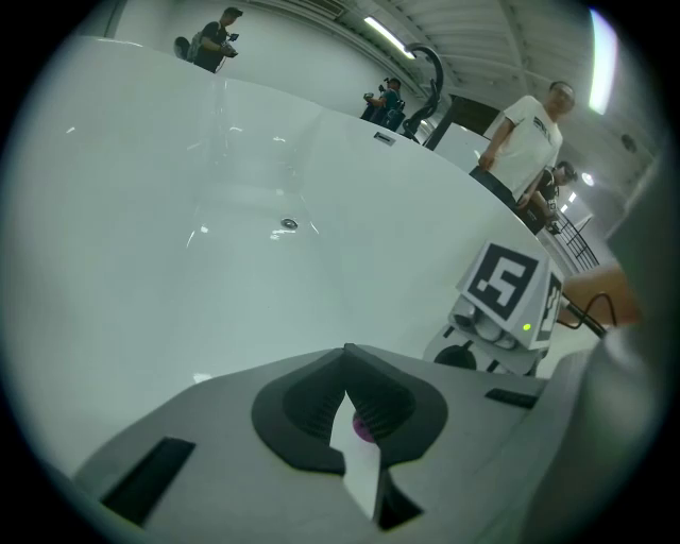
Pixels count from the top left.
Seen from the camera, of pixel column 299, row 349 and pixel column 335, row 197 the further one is pixel column 335, row 197.
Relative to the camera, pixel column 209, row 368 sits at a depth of 0.227 m.
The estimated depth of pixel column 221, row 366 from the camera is 0.241 m.
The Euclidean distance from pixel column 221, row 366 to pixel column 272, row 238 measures 0.394 m.
